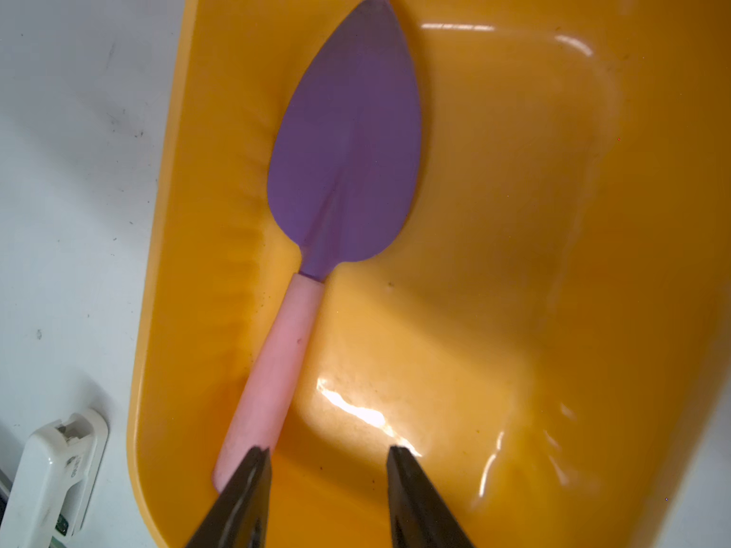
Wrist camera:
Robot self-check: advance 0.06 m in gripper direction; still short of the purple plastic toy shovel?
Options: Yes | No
Yes
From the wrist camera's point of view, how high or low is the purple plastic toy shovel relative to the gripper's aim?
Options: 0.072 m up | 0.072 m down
0.072 m up
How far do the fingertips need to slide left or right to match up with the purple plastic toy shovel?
0.011 m to the right
